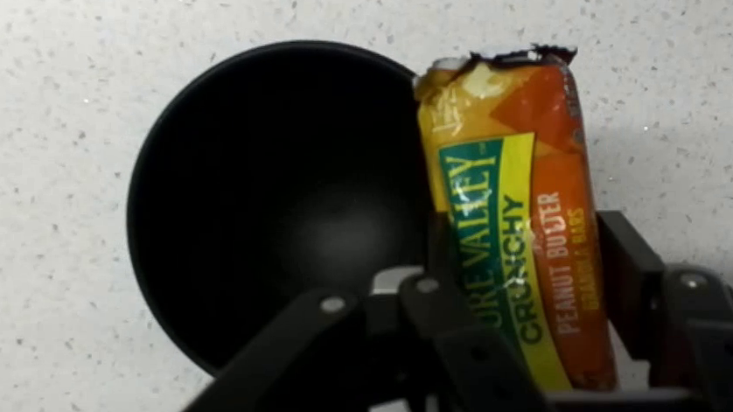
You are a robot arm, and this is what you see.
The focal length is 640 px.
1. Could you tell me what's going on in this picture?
A dark robotic gripper is holding a Nature Valley granola bar packet beside a round black bowl on a speckled light surface.
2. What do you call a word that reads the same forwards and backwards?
It is called a palindrome.
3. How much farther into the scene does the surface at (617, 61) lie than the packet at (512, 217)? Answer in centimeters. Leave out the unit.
10.0
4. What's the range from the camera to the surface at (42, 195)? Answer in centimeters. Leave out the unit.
28.3
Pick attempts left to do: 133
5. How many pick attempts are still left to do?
There are 133 pick attempts left to do.
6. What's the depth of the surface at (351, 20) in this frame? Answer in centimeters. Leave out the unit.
26.2
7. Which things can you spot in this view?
I can see a black bowl, a granola bar packet, dark gripper fingers and a speckled pale surface.
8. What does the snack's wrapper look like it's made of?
It looks like thin, shiny plastic film.
